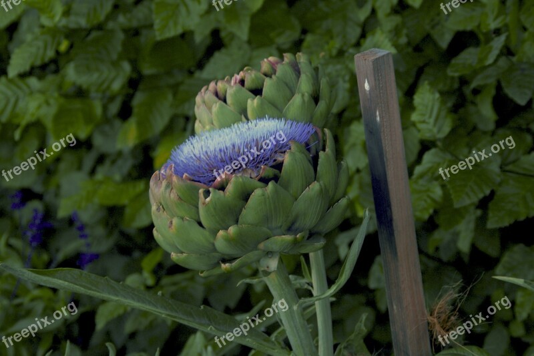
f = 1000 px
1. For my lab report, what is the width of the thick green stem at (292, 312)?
0.7 inches.
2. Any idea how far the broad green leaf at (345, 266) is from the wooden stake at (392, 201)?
2.4 inches.
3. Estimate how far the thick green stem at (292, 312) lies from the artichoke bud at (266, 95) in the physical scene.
6.1 inches.
